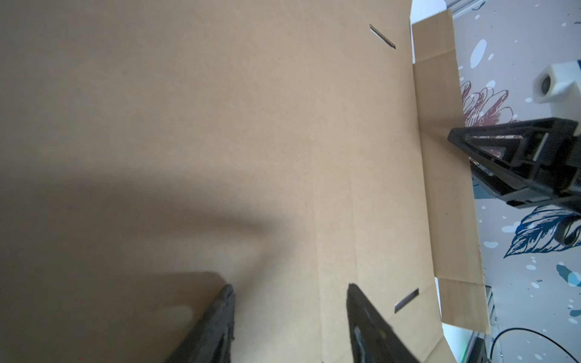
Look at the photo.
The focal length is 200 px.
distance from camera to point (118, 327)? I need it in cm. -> 6.9 centimeters
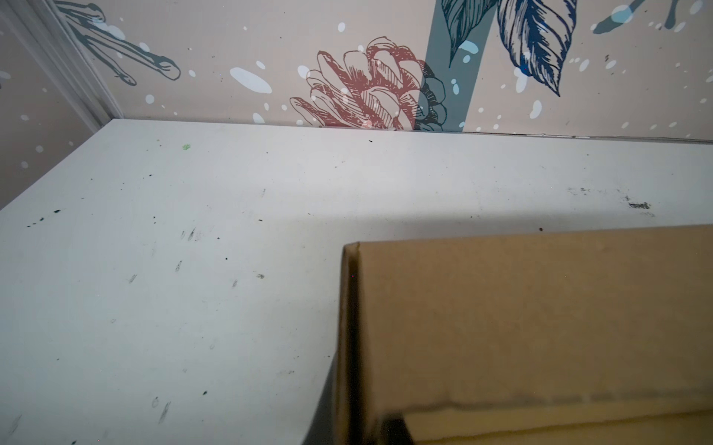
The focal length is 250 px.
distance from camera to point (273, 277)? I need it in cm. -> 24.5 centimeters
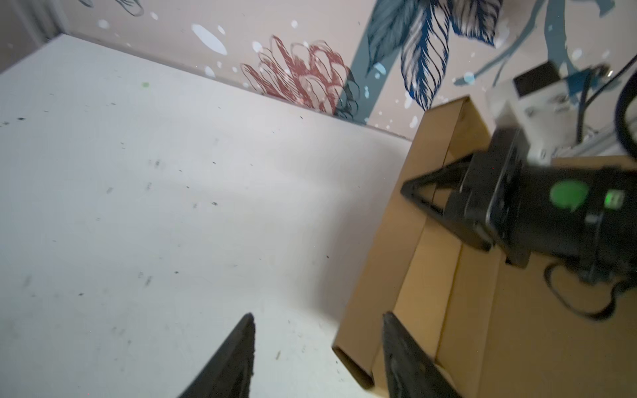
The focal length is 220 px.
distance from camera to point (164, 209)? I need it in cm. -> 28.7 centimeters
